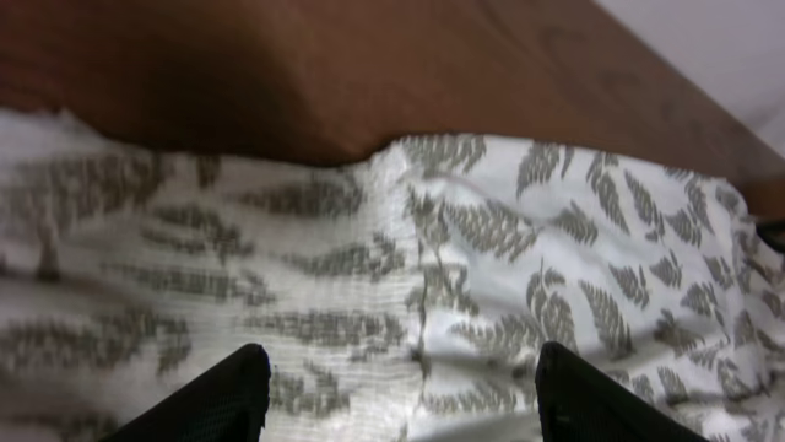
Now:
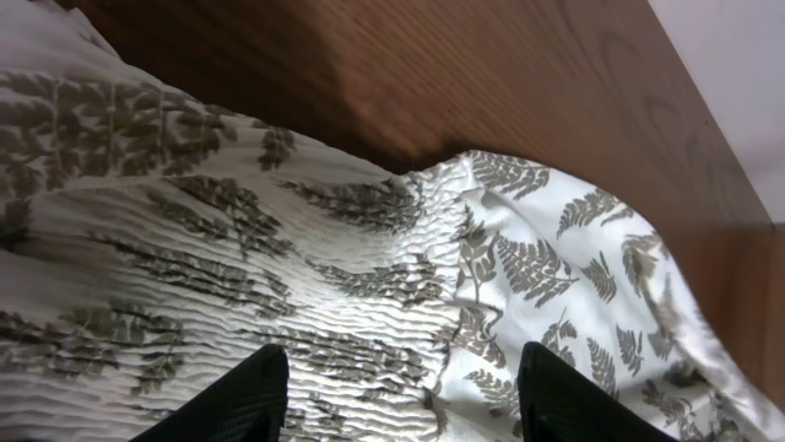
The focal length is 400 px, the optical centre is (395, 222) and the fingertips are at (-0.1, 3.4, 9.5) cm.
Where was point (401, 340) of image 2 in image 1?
[377, 307]
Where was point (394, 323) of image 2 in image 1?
[367, 293]
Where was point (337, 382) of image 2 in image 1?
[326, 348]
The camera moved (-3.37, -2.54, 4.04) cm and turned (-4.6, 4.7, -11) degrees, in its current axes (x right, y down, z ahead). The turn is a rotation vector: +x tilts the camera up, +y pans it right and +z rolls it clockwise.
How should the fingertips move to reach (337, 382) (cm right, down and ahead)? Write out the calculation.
In image 1: (326, 348)
Lens distortion: small
Corrected for the turn = (326, 348) rotated by (4.6, -4.7, 11) degrees = (274, 297)
Disparity in y = 297 - 382 = -85 px
Pixels from centre = 297 - 222 = 75 px
Depth = (focal length * move down - pixels from centre * move ahead) / disparity = (400 * (-2.54) - 75 * 4.04) / (-85) = (-1016 - 303) / (-85) = -1319 / (-85) = 15.5 cm
Right of the camera = (x - centre x) * depth / focal length = (337 - 395) * 15.5 / 400 = -2.2 cm
Down from the camera = (y - centre y) * depth / focal length = (382 - 222) * 15.5 / 400 = 6.2 cm
From the fingertips = (right, down, depth) - fingertips = (-2.2, 6.2, 15.5) - (-0.1, 3.4, 9.5) = (-2.1, 2.8, 6.0) cm
Would the fingertips close on that exact spot? no
